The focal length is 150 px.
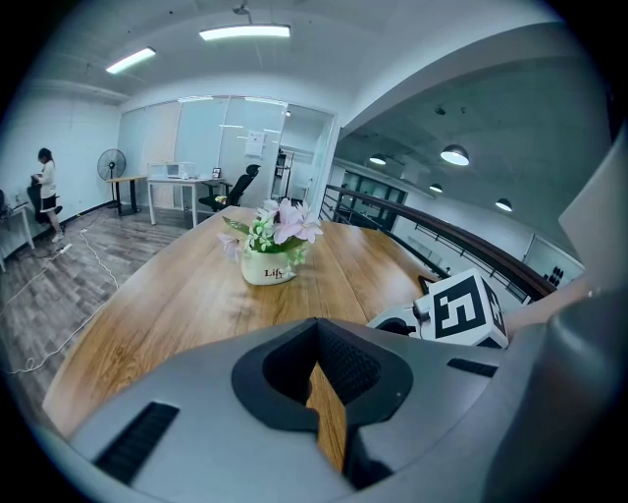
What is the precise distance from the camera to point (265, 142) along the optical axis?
245.4 cm

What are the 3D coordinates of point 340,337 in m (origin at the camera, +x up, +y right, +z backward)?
(-0.052, 0.015, -0.079)

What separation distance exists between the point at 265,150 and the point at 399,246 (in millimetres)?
2949

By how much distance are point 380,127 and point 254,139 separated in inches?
131.46

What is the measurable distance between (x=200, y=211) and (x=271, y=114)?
2.459 metres

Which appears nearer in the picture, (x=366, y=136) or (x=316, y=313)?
(x=316, y=313)

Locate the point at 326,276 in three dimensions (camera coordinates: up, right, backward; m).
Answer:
(-0.075, 0.034, -0.399)

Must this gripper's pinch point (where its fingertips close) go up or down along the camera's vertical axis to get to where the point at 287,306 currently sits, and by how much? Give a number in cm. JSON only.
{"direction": "down", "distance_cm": 6.0}

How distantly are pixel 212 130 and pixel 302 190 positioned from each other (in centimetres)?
309.2

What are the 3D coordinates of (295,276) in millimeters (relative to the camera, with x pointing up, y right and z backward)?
(-70, -45, -370)

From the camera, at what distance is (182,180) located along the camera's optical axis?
65.27 inches

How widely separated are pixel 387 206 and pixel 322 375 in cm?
125.5

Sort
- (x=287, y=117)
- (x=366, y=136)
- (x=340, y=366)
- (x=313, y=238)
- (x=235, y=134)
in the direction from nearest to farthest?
(x=340, y=366) < (x=313, y=238) < (x=235, y=134) < (x=287, y=117) < (x=366, y=136)

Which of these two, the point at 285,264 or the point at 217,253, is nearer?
the point at 285,264

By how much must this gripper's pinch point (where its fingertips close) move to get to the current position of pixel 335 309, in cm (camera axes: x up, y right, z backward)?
(-7.5, 3.7, -18.8)

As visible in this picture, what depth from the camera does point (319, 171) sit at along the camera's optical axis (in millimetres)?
2986

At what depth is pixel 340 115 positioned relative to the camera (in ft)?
7.651

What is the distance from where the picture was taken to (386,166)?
461.4 cm

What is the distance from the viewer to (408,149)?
12.031 feet

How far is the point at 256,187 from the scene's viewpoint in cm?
278.8

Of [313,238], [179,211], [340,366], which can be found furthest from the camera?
[179,211]

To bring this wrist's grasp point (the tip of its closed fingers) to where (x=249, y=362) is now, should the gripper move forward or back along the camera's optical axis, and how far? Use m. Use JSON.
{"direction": "back", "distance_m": 0.059}

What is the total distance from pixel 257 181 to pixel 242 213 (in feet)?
8.084

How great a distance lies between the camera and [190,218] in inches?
94.10

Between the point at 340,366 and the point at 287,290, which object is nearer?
the point at 340,366

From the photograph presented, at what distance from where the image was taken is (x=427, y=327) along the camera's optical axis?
138 millimetres

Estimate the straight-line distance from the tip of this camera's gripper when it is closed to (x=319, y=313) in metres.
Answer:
0.186
